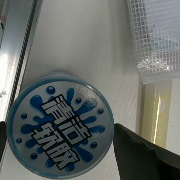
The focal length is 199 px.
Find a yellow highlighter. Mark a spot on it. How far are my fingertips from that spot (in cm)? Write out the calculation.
Where the fingertips would meet: at (59, 127), depth ≈ 14.9 cm
Yellow highlighter: at (153, 107), depth ≈ 17.9 cm
Forward = object depth - fingertip depth = 17.9 - 14.9 = 3.0 cm
Right of the fingertips ≈ 8.4 cm
Down from the fingertips ≈ -1.4 cm
Distance = √(forward² + right² + down²) = √(3.0² + 8.4² + (-1.4)²) = 9.0 cm
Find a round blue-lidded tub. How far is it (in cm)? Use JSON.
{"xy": [57, 143], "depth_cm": 13.2}
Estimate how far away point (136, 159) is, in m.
0.100
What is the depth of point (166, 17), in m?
0.155
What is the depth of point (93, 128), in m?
0.133
